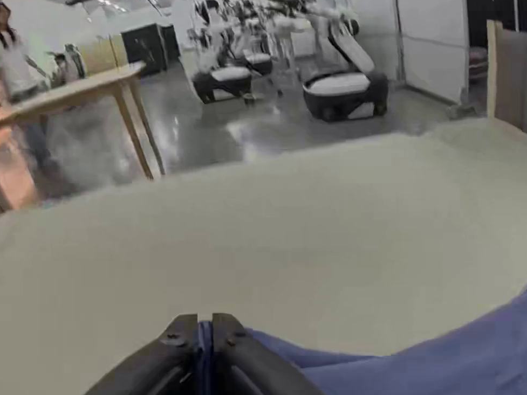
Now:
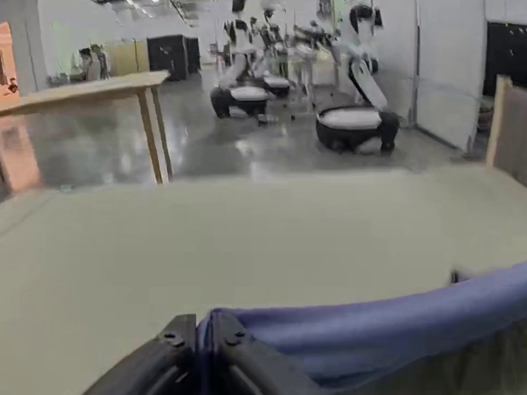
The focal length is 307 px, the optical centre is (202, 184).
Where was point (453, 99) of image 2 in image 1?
[441, 52]
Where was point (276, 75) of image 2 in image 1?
[257, 51]
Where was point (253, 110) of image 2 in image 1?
[238, 90]
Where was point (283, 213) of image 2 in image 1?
[280, 198]
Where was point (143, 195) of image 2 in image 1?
[135, 194]
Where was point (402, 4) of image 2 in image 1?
out of view
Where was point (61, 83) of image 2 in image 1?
[41, 91]
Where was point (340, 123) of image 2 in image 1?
[328, 91]
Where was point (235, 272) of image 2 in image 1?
[234, 274]
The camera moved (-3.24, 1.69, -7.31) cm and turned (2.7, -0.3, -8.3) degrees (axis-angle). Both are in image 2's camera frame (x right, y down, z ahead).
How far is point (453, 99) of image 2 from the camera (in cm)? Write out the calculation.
In image 1: (441, 52)
Lens distortion: too large to triangulate
Estimated depth ≈ 215.7 cm
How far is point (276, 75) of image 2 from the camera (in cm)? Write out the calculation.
In image 1: (257, 51)
Lens distortion: too large to triangulate
Estimated depth ≈ 495.9 cm
